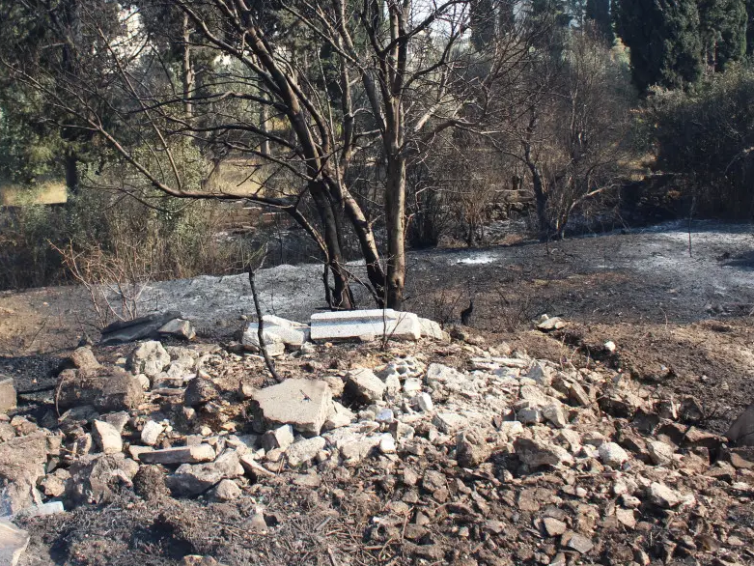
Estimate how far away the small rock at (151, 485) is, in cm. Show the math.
Edge pixels: (133, 489), (169, 489)
True size: about 18.0 cm
Size in the image = 169 - 133 = 36 px
Focal length: about 800 px
Depth = focal length * true size / size in the image = 800 * 18.0 / 36 = 400.0 cm
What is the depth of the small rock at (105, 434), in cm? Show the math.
Edge pixels: (106, 420), (106, 454)
True size: about 19.2 cm
Size in the image = 454 - 420 = 34 px
Depth = focal length * true size / size in the image = 800 * 19.2 / 34 = 451.8 cm
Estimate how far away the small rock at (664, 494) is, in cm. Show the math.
Edge pixels: (647, 486), (680, 505)
True size: about 18.2 cm
Size in the image = sqrt((680 - 647)^2 + (505 - 486)^2) = 38 px
Depth = focal length * true size / size in the image = 800 * 18.2 / 38 = 383.2 cm
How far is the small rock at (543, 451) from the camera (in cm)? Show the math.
Edge pixels: (514, 446), (572, 462)
True size: about 31.1 cm
Size in the image = sqrt((572 - 514)^2 + (462 - 446)^2) = 60 px
Depth = focal length * true size / size in the image = 800 * 31.1 / 60 = 414.7 cm
